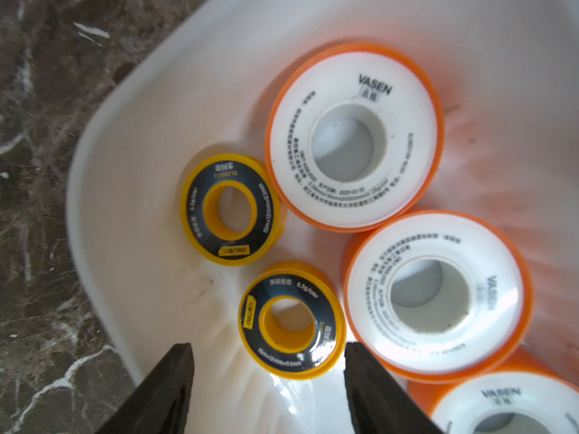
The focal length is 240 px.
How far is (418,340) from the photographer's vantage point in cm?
11.4

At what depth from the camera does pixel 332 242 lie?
137 millimetres

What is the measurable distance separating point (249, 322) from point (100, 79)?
0.167 metres

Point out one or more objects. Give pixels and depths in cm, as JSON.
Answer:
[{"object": "spool", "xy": [292, 319], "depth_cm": 14.3}, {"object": "box", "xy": [102, 210], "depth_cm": 8.9}]

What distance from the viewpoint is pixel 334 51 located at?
0.101m

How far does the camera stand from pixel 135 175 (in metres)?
0.098

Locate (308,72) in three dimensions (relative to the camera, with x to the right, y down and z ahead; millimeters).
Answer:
(7, -57, 103)

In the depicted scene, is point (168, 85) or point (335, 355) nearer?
point (168, 85)

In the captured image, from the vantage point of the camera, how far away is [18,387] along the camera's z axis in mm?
182

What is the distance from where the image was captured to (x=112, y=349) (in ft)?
0.546

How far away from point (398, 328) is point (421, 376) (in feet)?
0.073

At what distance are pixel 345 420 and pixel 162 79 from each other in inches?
7.36

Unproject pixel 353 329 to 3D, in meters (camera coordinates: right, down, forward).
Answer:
(0.029, 0.048, 0.116)

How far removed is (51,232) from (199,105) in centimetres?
16.0

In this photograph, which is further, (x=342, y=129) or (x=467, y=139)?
(x=342, y=129)

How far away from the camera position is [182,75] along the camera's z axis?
0.080 m

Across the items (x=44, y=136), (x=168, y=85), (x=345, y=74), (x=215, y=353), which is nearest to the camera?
(x=168, y=85)

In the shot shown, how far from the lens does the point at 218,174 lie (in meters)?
0.120
